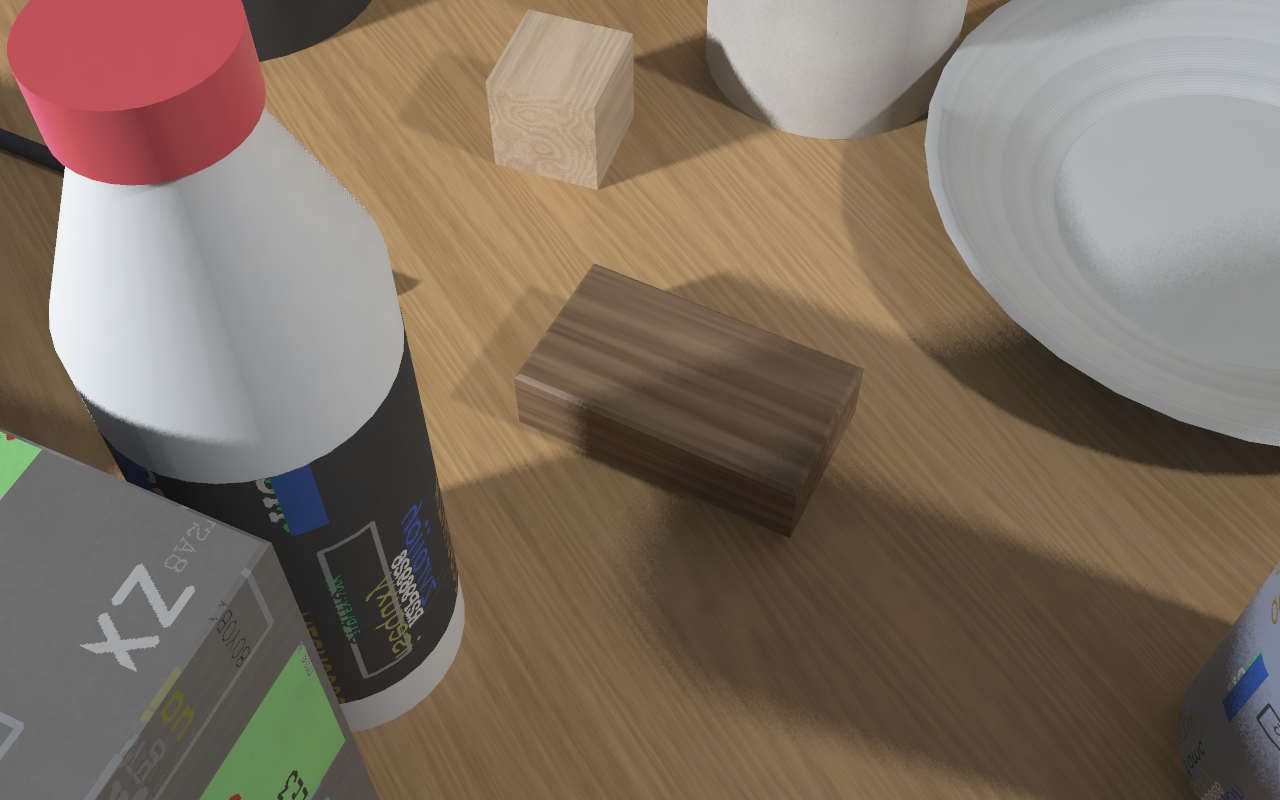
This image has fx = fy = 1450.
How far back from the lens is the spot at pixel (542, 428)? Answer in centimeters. 35.1 centimeters
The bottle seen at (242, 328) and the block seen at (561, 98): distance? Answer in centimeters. 18.6 centimeters
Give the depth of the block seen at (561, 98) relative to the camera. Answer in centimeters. 37.7 centimeters
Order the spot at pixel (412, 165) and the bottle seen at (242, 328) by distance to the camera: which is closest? the bottle seen at (242, 328)
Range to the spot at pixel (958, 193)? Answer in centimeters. 37.1 centimeters
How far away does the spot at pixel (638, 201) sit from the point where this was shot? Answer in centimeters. 39.7 centimeters
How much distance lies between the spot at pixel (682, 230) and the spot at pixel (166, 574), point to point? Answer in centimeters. 22.4 centimeters
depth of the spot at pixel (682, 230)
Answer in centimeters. 39.1 centimeters
